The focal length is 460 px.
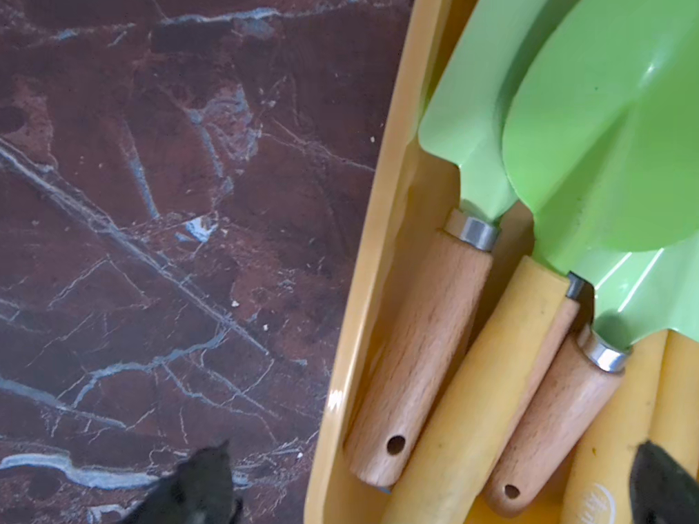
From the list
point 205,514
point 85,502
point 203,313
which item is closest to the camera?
point 205,514

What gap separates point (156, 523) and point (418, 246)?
0.10 metres

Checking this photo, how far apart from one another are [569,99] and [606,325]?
0.251 feet

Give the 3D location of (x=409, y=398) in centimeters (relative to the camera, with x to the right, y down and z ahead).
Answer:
(2.1, 4.1, 15.4)

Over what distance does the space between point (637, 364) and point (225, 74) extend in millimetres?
179

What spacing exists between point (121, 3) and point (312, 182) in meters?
0.09

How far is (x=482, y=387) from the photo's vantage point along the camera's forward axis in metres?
0.15

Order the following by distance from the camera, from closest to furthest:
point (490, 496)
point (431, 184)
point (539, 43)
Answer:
point (539, 43) < point (431, 184) < point (490, 496)

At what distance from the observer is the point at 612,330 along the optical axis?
15.1cm

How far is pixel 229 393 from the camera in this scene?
0.23 meters

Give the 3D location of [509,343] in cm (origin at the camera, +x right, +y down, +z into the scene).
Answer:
(5.2, 2.4, 14.6)

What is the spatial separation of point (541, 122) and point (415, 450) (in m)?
0.11

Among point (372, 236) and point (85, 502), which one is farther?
point (85, 502)

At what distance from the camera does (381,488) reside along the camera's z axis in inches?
6.81

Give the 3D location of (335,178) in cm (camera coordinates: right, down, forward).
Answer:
(-0.4, -3.1, 18.4)

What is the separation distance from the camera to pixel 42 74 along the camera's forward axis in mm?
188

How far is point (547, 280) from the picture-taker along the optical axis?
0.14 meters

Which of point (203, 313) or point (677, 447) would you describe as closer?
point (677, 447)

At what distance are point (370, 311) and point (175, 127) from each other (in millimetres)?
109

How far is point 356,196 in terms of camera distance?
18.5 cm

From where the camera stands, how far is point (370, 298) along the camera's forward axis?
0.416 feet

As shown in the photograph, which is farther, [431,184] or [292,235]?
[292,235]

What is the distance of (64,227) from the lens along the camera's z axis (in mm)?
209
